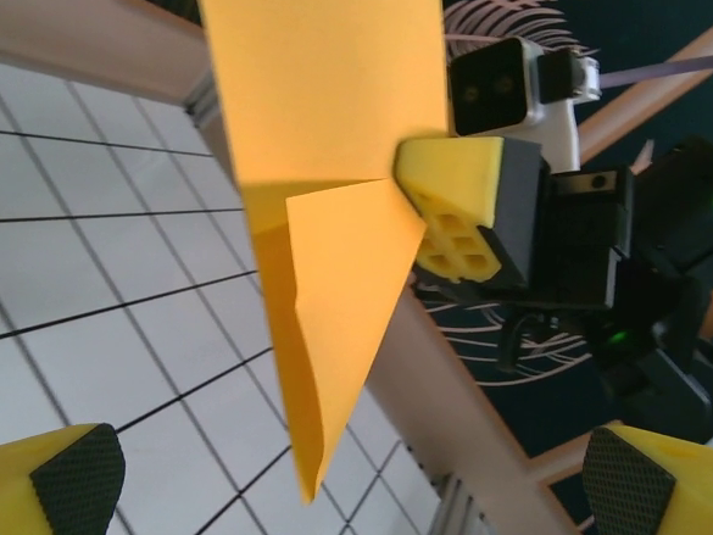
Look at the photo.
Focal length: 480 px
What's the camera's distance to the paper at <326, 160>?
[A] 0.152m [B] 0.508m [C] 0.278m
A
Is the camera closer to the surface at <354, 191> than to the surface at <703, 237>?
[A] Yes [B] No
A
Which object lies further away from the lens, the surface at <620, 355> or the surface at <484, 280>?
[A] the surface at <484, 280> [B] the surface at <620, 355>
B
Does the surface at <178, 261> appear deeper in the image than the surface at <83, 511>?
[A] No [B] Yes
B
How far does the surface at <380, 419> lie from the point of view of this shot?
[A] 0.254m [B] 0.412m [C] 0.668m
C
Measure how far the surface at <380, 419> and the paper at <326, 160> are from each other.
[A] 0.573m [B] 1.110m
A
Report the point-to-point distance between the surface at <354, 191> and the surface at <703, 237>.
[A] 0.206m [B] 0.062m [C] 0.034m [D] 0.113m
A
